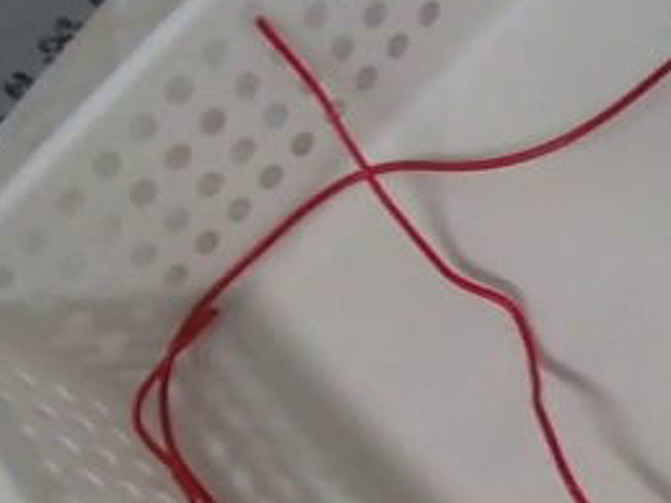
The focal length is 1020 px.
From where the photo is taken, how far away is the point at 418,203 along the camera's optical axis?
13.08 inches

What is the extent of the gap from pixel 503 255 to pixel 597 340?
0.04 metres

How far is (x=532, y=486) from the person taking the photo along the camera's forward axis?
0.27 m

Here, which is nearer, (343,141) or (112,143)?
(112,143)

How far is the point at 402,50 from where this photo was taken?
34.1 cm

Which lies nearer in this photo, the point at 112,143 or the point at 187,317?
the point at 112,143

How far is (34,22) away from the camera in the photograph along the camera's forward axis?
0.52 m

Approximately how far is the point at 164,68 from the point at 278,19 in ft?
0.12

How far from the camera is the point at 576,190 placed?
1.004 ft

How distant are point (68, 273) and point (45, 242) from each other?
1.4cm

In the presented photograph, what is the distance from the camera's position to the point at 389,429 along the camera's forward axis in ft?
0.98

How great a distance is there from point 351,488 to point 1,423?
0.09 metres

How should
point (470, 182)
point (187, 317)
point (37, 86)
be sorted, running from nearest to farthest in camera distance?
point (470, 182) < point (187, 317) < point (37, 86)

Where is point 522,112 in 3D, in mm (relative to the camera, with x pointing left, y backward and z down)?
(-60, -329, -44)

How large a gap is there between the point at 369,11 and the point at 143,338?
12.6cm

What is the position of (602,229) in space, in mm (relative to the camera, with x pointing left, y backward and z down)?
(-78, -295, -7)

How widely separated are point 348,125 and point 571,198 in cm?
7.9

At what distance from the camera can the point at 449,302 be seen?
310 millimetres

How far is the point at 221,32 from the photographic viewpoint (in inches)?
11.97

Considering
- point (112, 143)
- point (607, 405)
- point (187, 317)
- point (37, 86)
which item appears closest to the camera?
point (607, 405)

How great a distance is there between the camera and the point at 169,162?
0.32 m

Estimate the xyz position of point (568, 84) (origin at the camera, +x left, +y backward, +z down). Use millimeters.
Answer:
(-75, -325, -53)

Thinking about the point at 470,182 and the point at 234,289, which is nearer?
the point at 470,182
